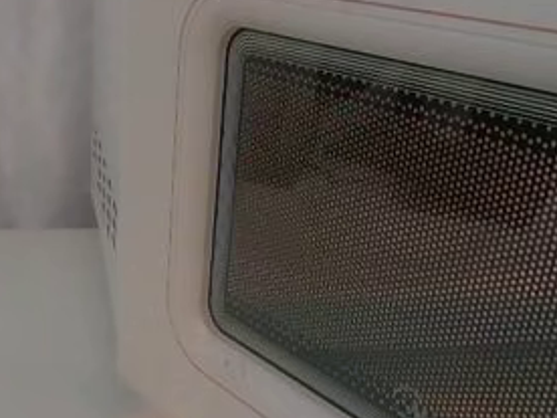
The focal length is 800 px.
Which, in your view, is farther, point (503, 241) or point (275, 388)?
point (275, 388)

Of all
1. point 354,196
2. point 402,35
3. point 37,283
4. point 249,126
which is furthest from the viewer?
point 37,283

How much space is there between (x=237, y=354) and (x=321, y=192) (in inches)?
3.29

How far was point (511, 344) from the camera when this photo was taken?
0.795ft

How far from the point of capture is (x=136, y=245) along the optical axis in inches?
14.19

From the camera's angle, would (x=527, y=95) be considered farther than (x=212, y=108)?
No

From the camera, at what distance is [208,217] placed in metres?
0.336

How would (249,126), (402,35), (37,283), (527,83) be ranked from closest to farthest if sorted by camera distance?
(527,83), (402,35), (249,126), (37,283)

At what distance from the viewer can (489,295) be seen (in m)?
0.246

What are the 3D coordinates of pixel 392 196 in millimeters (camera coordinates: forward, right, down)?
(265, 35, -4)

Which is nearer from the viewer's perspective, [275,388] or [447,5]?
[447,5]

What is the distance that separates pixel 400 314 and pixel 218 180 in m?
0.097

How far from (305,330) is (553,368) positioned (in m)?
0.095

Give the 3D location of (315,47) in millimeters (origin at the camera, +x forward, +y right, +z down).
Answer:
(272, 12, -53)

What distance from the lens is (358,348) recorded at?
28.5 centimetres

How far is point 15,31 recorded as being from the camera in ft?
2.012

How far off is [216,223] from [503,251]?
0.127 m

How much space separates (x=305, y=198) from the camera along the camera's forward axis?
0.293 meters

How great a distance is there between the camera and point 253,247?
0.317m

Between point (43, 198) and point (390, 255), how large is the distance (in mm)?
461

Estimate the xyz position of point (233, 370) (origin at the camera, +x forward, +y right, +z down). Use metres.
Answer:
(0.333, -0.019, 0.067)

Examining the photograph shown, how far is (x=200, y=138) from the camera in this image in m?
0.325

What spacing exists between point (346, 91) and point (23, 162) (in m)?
0.448
